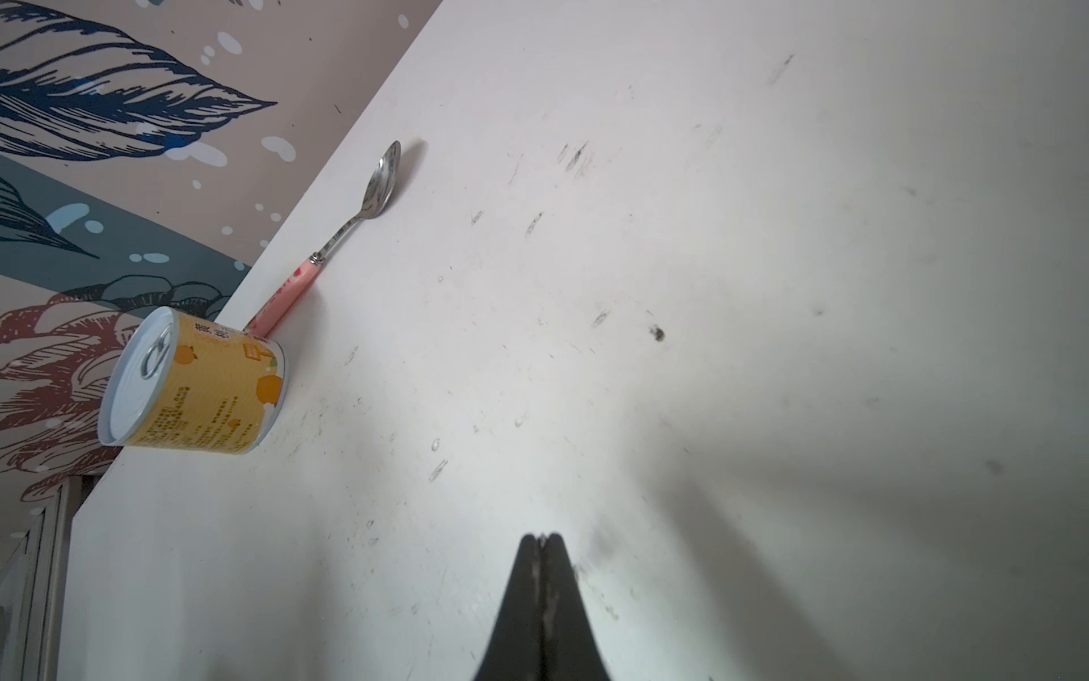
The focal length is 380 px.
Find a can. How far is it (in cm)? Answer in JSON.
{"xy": [194, 391], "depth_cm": 21.0}
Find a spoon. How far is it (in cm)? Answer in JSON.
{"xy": [380, 188], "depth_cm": 26.1}
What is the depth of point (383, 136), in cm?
29.3
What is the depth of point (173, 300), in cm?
37.1
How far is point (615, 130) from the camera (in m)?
0.18
